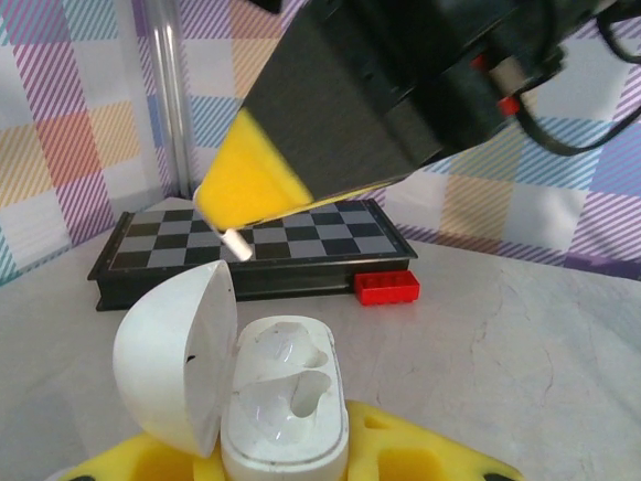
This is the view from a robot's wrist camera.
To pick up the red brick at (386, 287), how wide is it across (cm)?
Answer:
4cm
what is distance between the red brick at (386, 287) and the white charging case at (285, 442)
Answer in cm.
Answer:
41cm
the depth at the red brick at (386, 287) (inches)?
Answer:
18in
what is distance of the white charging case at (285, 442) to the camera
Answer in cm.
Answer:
6cm
